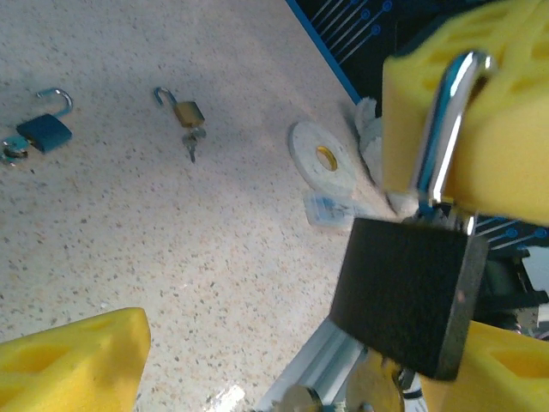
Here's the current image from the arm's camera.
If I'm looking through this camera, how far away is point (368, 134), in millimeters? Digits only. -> 544
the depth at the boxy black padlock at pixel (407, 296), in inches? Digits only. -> 2.5
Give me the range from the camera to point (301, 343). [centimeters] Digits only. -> 31.2
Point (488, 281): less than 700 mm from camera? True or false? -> True
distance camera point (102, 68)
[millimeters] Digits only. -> 309
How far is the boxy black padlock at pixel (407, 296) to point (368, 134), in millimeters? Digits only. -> 515
